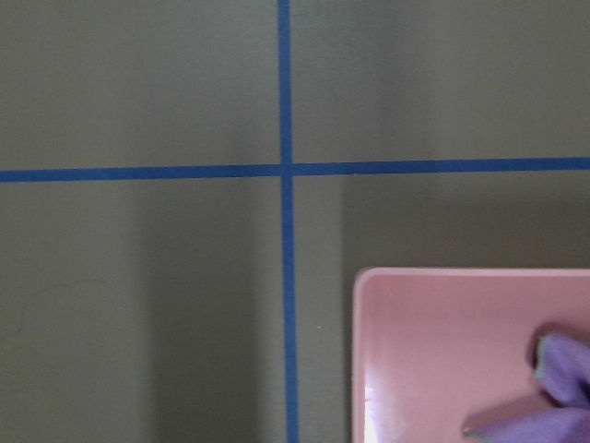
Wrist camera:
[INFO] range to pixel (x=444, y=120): 34.8 cm
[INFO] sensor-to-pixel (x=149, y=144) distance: 36.0 cm
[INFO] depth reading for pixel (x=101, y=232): 36.1 cm
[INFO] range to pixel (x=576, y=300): 33.8 cm
